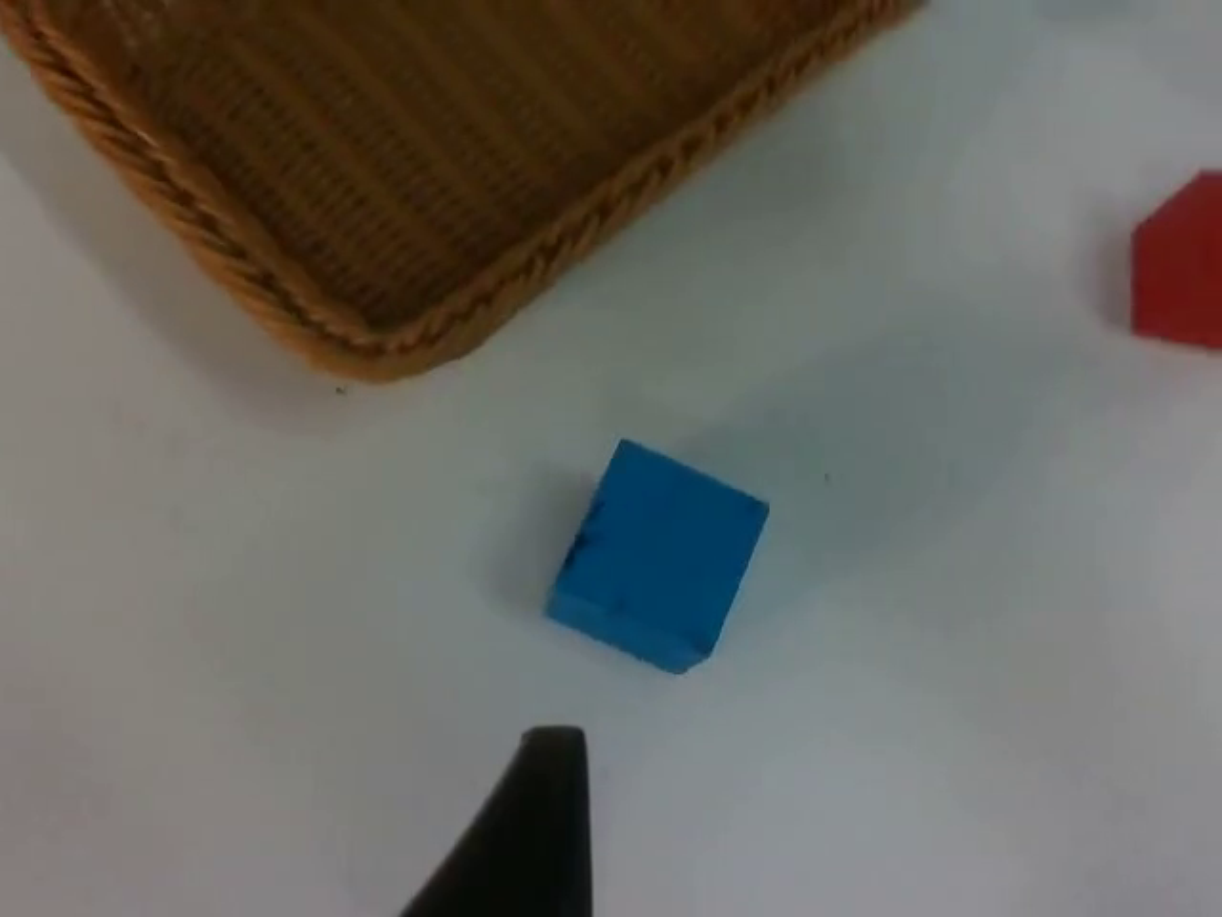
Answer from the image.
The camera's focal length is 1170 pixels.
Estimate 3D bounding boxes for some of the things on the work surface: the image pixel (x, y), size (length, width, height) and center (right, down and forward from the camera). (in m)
- blue cube: [657, 562]; [0.052, 0.049, 0.049]; [0.012, 0.035, 0.364] m

